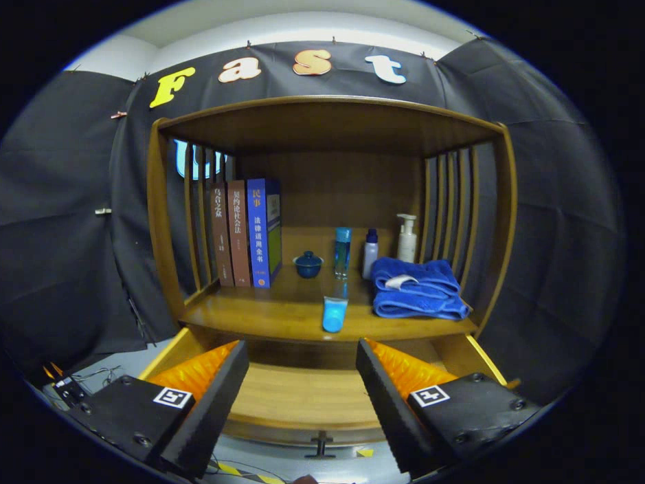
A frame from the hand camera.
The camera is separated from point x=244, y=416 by 22.9 centimeters.
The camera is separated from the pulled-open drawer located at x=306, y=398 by 28.6 centimeters.
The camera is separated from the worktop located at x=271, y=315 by 36.9 centimeters.
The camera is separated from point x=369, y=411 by 25.2 centimeters.
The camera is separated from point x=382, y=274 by 40.0 centimeters.
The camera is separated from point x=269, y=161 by 58.9 centimeters.
